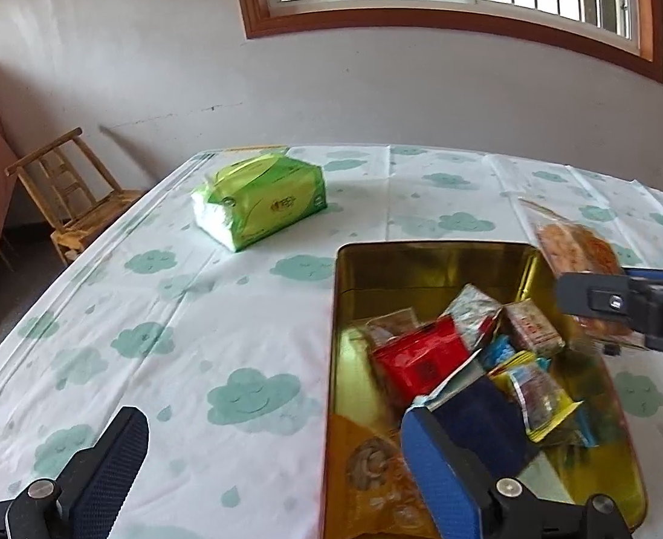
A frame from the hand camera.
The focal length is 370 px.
How far is the surface at (413, 449) from me, looking through this camera in millimetres? Format: JSON
=> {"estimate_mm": 103}
What's the as-the-crow-flies distance from the surface at (138, 316) to the surface at (413, 449) in millimetres? Format: JSON
=> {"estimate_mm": 296}
Please compare the surface at (344, 63) and the surface at (518, 251) and say which is nearer to the camera. Format: JSON
=> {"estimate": "surface at (518, 251)"}
What's the depth to the surface at (404, 440) in millimetres? Format: JSON
=> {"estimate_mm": 110}
Is distance camera to the surface at (138, 316) smaller than 800 mm? Format: JSON
=> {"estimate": true}
How much farther off is the surface at (411, 83) than the surface at (468, 215) in millimetres? Format: JSON
=> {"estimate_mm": 687}
